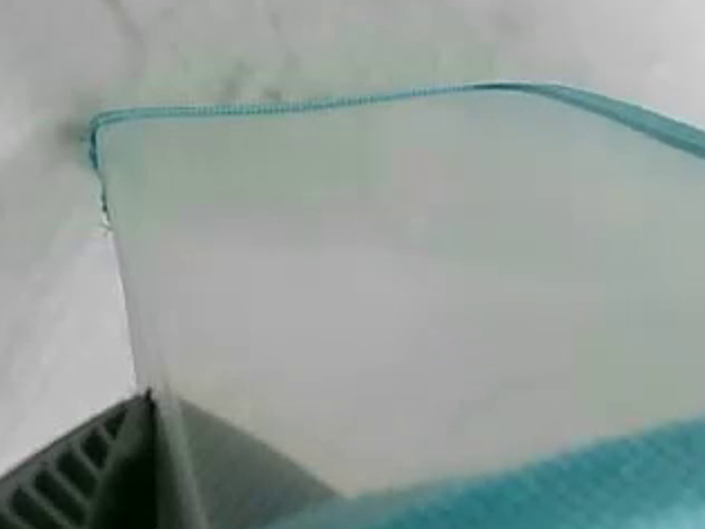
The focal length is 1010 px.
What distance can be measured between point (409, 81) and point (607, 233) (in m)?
0.07

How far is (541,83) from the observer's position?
0.29 metres

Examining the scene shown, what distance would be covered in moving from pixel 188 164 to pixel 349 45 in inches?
2.39

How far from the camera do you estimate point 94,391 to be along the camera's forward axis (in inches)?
10.80

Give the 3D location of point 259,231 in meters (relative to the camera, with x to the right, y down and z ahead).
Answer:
(-0.023, -0.008, 0.248)

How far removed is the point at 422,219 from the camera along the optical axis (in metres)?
0.25

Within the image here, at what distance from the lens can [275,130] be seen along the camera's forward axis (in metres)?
0.26

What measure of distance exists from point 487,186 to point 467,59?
0.05 metres

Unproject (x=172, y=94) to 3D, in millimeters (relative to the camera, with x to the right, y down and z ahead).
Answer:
(-50, -47, 275)

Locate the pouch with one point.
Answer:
(505,268)

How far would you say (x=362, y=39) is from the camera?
0.28 m

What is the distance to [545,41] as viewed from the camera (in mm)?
294

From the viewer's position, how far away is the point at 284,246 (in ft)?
0.81

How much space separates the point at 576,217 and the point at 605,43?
64 millimetres

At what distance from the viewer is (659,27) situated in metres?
0.30
